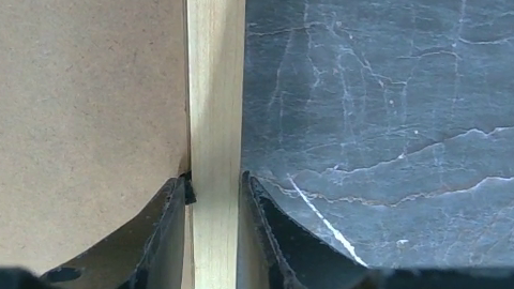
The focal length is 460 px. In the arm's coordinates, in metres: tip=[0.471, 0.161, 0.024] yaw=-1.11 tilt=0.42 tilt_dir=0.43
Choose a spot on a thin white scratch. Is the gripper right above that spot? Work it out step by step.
Thin white scratch: pixel (303, 196)
Spot straight below the gripper: (212, 177)
Gap right in the picture ≈ 0.034 m
Gap up in the picture ≈ -0.013 m
Picture right, in the arm's axes = (cos(yaw), sin(yaw)) = (cos(-1.11), sin(-1.11)) = (0.445, -0.896)
Picture up, in the arm's axes = (-sin(yaw), cos(yaw)) = (0.896, 0.445)
Move = gap right × picture right + gap up × picture up = 0.034 × (0.445, -0.896) + (-0.013) × (0.896, 0.445) = (0.003, -0.036) m
New position = tip + move = (0.471, 0.161) + (0.003, -0.036) = (0.474, 0.125) m
Distance to move = √(0.003² + (-0.036)²) = 0.036 m
Lined up (within 0.02 m)? 0.036 ≥ 0.02, so no
